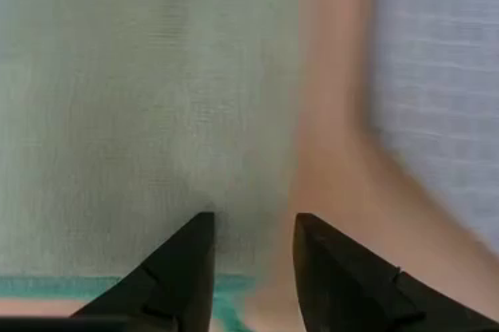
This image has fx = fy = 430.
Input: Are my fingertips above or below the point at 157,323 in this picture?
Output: above
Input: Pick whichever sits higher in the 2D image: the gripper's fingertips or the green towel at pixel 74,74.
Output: the green towel at pixel 74,74
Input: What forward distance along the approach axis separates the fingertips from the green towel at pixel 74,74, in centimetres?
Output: 5.4 cm
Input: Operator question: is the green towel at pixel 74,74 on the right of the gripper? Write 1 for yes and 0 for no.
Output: 0
